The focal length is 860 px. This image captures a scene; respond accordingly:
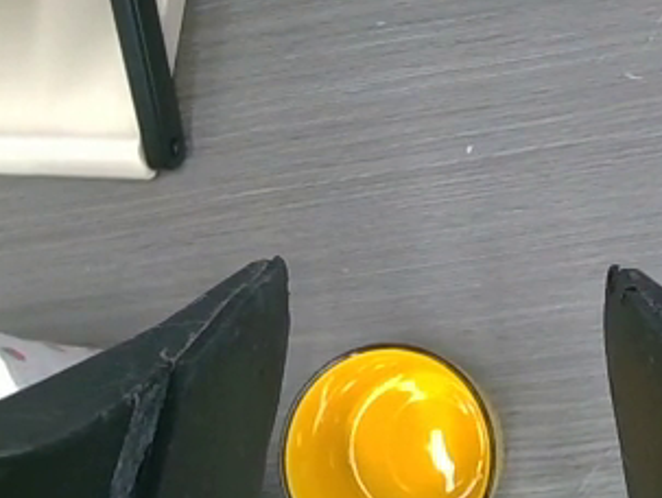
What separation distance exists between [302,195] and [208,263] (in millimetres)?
62

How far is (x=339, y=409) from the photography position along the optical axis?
0.399 metres

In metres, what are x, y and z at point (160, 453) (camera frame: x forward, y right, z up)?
(0.093, -0.017, -0.021)

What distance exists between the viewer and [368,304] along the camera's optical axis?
44.8 cm

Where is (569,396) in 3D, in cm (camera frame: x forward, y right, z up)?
(41.2, 11.6, -7.2)

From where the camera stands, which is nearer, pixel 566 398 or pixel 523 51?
pixel 566 398

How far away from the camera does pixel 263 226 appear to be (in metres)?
0.472

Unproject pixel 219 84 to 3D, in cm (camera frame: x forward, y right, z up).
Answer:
(49.6, -6.2, 9.4)

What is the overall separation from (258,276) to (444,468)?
29.6 centimetres

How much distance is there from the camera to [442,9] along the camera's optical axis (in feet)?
1.537

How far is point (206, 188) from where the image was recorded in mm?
485

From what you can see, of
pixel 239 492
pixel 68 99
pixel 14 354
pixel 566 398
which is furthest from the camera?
pixel 68 99

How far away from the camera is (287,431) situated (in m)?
0.357

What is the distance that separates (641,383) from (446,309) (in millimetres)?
321

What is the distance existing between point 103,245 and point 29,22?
136 millimetres

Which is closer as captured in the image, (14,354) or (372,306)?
(14,354)

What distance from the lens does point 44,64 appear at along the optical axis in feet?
1.635

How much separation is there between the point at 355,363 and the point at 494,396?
97 millimetres

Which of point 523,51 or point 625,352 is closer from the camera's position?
point 625,352

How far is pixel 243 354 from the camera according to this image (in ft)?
0.404

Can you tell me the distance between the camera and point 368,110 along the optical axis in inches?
18.46

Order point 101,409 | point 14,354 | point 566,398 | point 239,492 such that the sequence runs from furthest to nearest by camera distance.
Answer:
1. point 566,398
2. point 14,354
3. point 239,492
4. point 101,409

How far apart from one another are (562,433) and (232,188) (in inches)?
8.57
